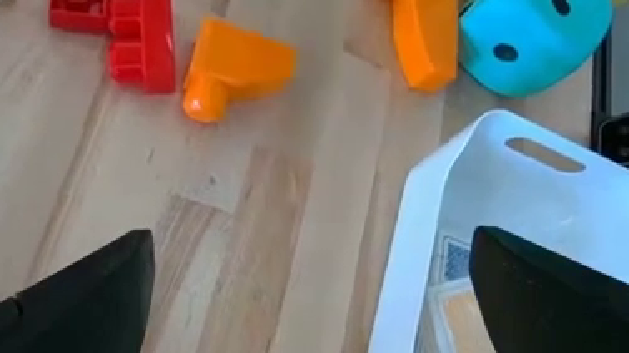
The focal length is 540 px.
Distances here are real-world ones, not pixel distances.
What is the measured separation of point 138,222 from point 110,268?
234mm

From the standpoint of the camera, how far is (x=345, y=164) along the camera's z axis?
0.370 meters

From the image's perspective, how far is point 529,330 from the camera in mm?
90

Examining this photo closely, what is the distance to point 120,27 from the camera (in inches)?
12.21

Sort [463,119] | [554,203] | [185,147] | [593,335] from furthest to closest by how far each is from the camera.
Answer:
1. [463,119]
2. [554,203]
3. [185,147]
4. [593,335]

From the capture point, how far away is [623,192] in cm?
35.8

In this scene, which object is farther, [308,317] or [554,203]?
[554,203]

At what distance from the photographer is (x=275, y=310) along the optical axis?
0.326 m

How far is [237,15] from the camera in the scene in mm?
365

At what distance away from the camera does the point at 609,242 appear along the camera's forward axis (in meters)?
0.361

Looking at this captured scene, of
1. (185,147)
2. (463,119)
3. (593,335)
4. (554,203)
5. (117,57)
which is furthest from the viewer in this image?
(463,119)

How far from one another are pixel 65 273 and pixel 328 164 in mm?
289

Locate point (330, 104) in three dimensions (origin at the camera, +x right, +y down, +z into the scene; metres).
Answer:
(0.010, -0.051, 0.377)

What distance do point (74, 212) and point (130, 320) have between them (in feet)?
0.750

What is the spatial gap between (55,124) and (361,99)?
20.5 cm

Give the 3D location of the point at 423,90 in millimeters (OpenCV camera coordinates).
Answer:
(80, -64, 405)

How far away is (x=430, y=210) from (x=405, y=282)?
0.148 feet

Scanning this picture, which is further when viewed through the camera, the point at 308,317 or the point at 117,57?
the point at 308,317

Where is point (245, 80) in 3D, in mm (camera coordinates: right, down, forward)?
(-42, -58, 322)

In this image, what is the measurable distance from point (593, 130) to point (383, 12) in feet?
0.677

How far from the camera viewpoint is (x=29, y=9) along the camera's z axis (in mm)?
310

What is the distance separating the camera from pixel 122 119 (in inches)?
12.46

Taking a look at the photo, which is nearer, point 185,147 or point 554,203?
point 185,147
